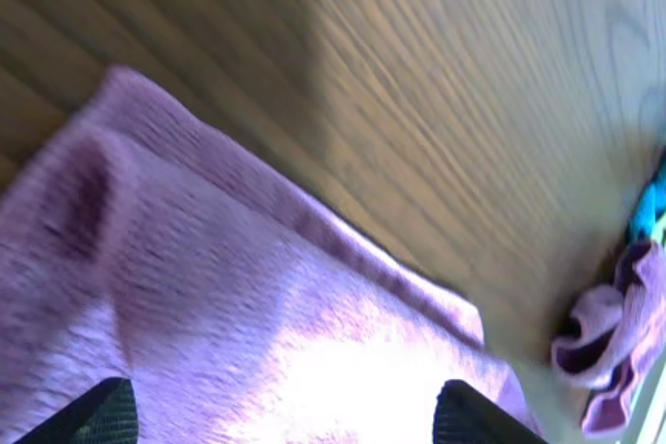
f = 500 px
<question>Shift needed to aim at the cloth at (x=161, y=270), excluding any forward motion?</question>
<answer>Left: 3.0 centimeters, up: 0.6 centimeters</answer>
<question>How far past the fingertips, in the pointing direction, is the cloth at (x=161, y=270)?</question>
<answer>3.9 centimeters</answer>
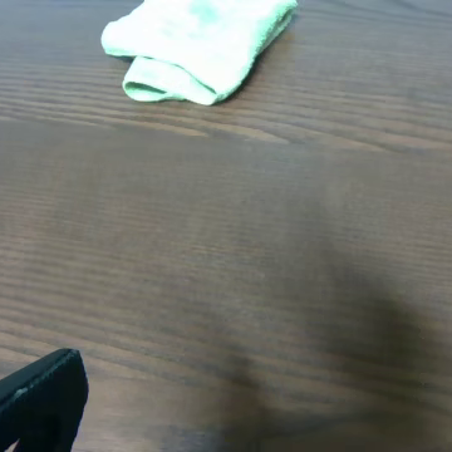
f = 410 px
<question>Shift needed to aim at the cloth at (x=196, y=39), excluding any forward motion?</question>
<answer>Left: 6.0 centimeters, up: 6.3 centimeters</answer>
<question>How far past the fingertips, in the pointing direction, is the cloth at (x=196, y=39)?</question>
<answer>30.2 centimeters</answer>
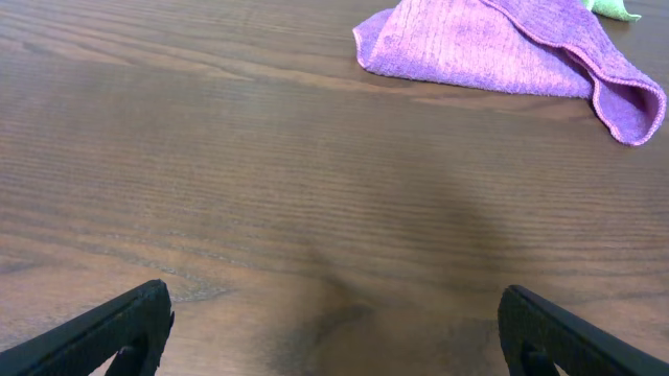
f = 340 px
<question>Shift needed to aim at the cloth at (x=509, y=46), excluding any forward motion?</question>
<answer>Right: 15.3 centimeters, up: 6.1 centimeters</answer>
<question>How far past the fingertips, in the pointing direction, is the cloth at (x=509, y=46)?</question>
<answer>24.5 centimeters</answer>
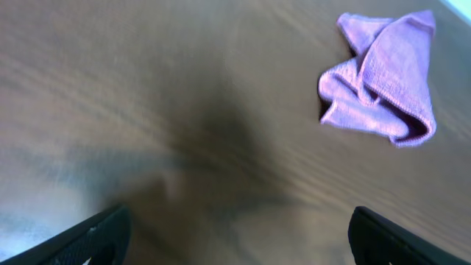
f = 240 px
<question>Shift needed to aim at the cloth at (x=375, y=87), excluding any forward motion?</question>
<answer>Right: 15.5 centimeters, up: 0.0 centimeters</answer>
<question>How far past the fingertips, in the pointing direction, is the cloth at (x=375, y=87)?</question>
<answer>19.0 centimeters</answer>
